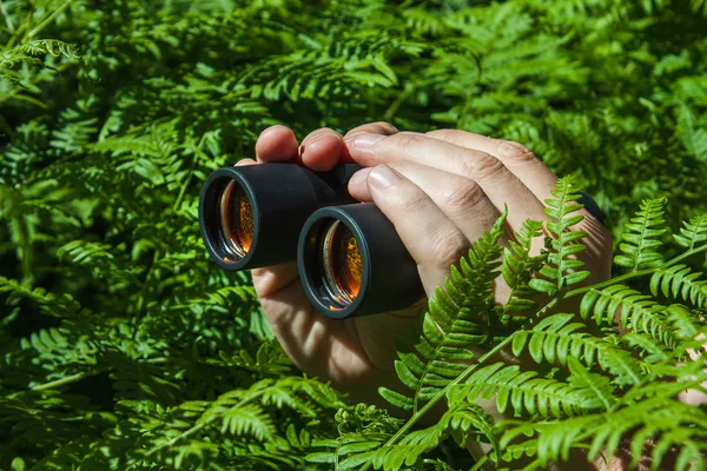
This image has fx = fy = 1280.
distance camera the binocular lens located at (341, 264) 0.606 m.
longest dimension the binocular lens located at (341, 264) 0.040 m.
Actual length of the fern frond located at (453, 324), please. 0.090 m.
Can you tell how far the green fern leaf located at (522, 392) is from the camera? 0.499 m.
